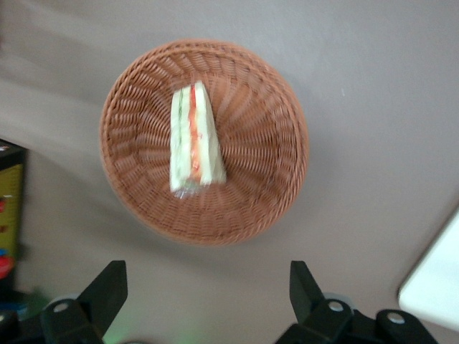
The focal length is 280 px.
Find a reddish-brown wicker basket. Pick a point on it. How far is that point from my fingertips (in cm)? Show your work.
Where the fingertips would meet: at (210, 264), depth ≈ 16.3 cm
Reddish-brown wicker basket: at (266, 143), depth ≈ 41.7 cm
Ahead = object depth − fingertip depth = 41.7 − 16.3 = 25.4 cm
Right of the fingertips ≈ 6.4 cm
Down from the fingertips ≈ -10.0 cm
Straight-line distance = √(ahead² + right² + down²) = √(25.4² + 6.4² + (-10.0)²) = 28.0 cm
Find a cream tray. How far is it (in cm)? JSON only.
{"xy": [437, 279], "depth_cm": 47.6}
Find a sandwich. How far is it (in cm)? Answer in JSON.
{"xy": [193, 139], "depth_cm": 34.0}
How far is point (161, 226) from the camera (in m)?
0.437
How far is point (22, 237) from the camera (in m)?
0.536
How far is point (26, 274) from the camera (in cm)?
57.0
